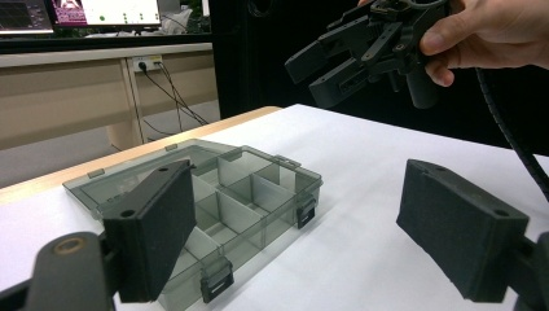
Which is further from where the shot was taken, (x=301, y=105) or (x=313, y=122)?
(x=301, y=105)

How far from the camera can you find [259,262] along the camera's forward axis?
258 mm

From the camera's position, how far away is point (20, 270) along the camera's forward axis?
9.86 inches

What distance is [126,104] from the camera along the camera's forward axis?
1.162 meters

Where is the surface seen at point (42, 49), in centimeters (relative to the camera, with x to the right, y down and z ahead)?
(-76.9, -35.0, 92.2)

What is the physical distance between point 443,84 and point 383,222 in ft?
0.509

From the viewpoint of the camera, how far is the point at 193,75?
4.330ft

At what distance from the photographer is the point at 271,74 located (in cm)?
109.0

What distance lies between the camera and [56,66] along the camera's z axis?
0.980 meters

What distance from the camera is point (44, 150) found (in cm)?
194.2

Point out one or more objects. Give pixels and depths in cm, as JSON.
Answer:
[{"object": "table", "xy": [343, 163], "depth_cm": 43.9}, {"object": "box", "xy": [212, 214], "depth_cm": 29.7}]

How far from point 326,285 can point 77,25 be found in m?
1.459

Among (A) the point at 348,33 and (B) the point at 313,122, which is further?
(B) the point at 313,122

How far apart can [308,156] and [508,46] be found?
0.285 m

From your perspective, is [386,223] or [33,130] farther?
[33,130]

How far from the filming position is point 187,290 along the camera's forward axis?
0.206 m

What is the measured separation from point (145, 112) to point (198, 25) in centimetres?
65.0

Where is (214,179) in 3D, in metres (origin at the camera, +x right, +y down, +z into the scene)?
(-0.079, 0.031, 0.369)
